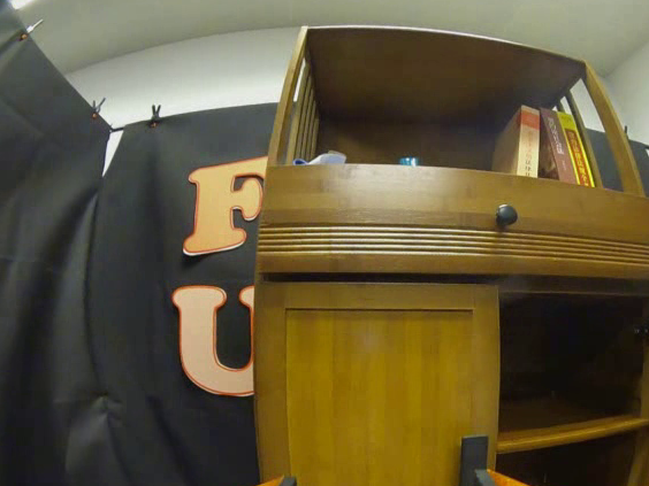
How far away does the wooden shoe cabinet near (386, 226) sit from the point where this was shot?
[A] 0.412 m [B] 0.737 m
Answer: [A] 0.412 m
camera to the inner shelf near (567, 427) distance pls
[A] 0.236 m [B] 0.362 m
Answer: [B] 0.362 m
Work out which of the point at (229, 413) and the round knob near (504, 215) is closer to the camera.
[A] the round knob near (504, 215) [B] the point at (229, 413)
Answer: [A] the round knob near (504, 215)
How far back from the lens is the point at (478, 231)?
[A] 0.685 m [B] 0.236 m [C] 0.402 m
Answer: [C] 0.402 m
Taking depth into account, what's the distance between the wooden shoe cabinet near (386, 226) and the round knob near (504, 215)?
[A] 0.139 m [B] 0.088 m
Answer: [A] 0.139 m
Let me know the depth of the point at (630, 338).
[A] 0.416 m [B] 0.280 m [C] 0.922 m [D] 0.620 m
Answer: [A] 0.416 m
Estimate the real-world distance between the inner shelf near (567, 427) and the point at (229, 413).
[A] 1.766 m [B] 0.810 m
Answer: [B] 0.810 m
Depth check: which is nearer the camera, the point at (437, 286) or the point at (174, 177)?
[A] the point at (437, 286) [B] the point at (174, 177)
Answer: [A] the point at (437, 286)
